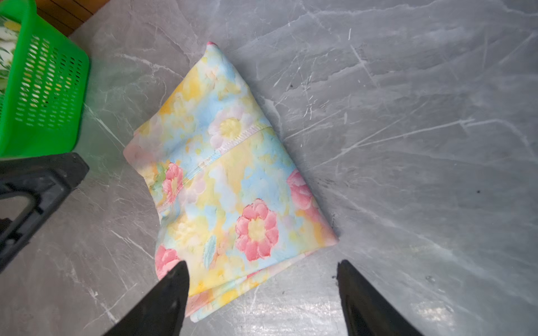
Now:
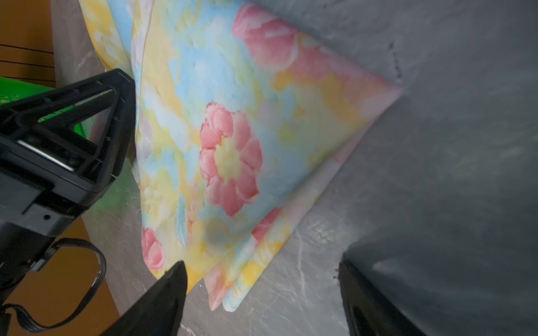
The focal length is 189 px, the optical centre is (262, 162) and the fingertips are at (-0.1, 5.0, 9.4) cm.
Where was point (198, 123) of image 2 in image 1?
[246, 203]
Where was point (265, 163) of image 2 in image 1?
[278, 243]
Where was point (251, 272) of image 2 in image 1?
[229, 296]
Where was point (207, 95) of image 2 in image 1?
[260, 194]
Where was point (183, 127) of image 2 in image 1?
[233, 199]
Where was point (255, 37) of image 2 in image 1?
[295, 189]
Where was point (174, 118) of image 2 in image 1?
[229, 192]
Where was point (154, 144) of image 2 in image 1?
[199, 197]
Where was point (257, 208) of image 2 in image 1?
[265, 263]
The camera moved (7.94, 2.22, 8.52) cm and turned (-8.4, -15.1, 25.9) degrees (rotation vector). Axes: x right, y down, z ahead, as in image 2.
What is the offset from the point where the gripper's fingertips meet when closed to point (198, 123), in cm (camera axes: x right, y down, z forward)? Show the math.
Same point in image 1: (246, 203)
Lens distortion: small
With the camera's turn undone = (246, 203) rotated by (8.4, 15.1, -25.9) degrees = (308, 168)
Parallax in x = 308 − 198 = 110 px
Pixels from centre = 308 − 262 = 46 px
Depth = (focal length × move right − pixels from centre × move ahead) / parallax = (189 × 7.94 − 46 × 8.52) / 110 = (1500.66 − 391.92) / 110 = 1108.74 / 110 = 10.1 cm
Right of the camera = (x − centre x) × depth / focal length = (198 − 262) × 10.1 / 189 = -3.4 cm
Down from the camera = (y − centre y) × depth / focal length = (123 − 162) × 10.1 / 189 = -2.1 cm
From the fingertips = (right, down, depth) − fingertips = (-3.4, -2.1, 10.1) − (-0.1, 5.0, 9.4) = (-3.3, -7.1, 0.7) cm
Would closing now pinch that exact spot? no
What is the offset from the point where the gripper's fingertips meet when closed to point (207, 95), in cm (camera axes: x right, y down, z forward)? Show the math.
Same point in image 1: (260, 194)
Lens distortion: small
With the camera's turn undone = (260, 194) rotated by (8.4, 15.1, -25.9) degrees = (317, 154)
Parallax in x = 317 − 207 = 110 px
Pixels from centre = 317 − 262 = 55 px
Depth = (focal length × move right − pixels from centre × move ahead) / parallax = (189 × 7.94 − 55 × 8.52) / 110 = (1500.66 − 468.6) / 110 = 1032.06 / 110 = 9.4 cm
Right of the camera ≈ -2.7 cm
Down from the camera ≈ -3.1 cm
From the fingertips = (right, down, depth) − fingertips = (-2.7, -3.1, 9.4) − (-0.1, 5.0, 9.4) = (-2.6, -8.1, 0.0) cm
Would closing now pinch that exact spot? no
